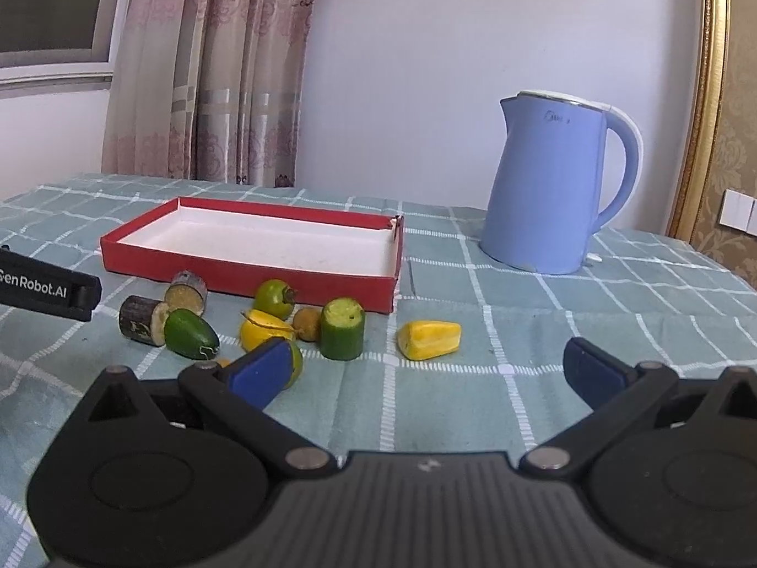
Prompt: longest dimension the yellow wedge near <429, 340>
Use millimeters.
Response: 50 mm

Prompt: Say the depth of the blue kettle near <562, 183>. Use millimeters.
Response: 496 mm

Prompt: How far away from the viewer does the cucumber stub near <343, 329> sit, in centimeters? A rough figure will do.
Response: 28 cm

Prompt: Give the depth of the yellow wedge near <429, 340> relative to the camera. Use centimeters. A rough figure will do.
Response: 30 cm

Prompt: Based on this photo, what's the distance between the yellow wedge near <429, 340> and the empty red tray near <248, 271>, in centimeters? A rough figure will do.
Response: 17 cm

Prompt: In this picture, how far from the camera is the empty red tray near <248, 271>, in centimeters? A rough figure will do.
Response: 34 cm

